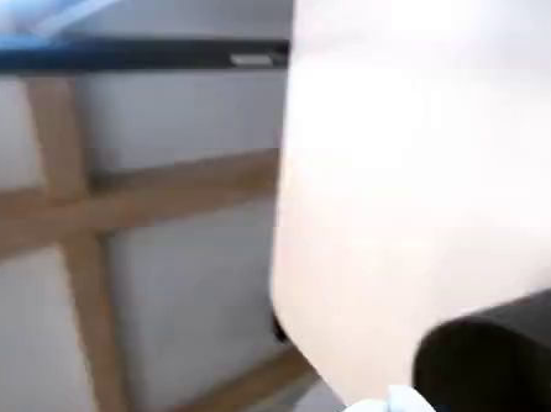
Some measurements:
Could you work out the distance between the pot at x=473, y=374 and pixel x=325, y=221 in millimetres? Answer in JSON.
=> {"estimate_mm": 169}
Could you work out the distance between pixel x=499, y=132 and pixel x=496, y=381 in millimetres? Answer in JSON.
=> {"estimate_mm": 169}
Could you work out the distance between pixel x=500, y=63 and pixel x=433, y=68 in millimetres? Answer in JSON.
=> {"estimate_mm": 43}
